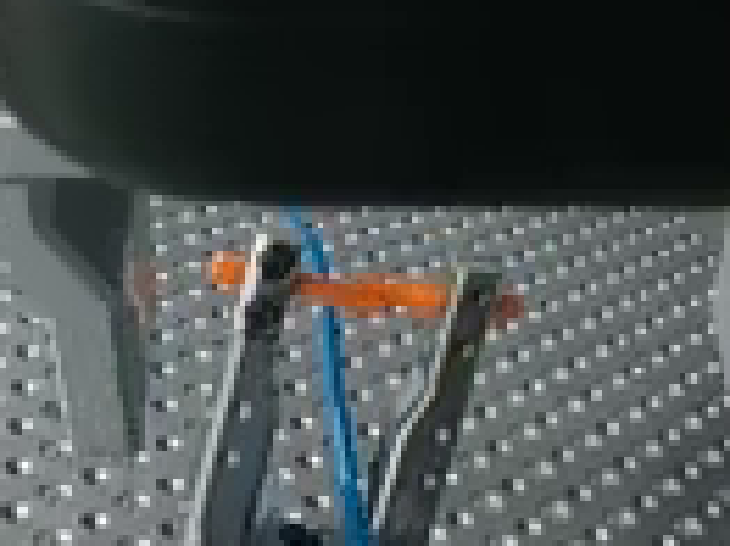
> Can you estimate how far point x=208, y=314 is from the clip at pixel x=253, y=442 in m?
around 0.327 metres
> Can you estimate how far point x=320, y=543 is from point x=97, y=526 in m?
around 0.215 metres
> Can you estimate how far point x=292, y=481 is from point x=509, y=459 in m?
around 0.071 metres
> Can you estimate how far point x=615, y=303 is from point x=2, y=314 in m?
around 0.227 metres
